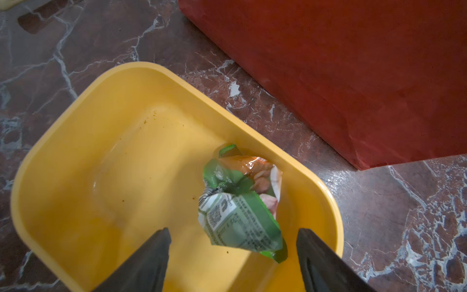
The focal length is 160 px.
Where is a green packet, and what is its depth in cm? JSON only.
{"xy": [236, 211], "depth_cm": 10.6}
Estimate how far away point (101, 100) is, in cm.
15.0
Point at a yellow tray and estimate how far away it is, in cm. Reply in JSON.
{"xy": [109, 180], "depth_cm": 18.3}
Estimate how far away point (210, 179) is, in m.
0.128
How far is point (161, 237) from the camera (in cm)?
8.7
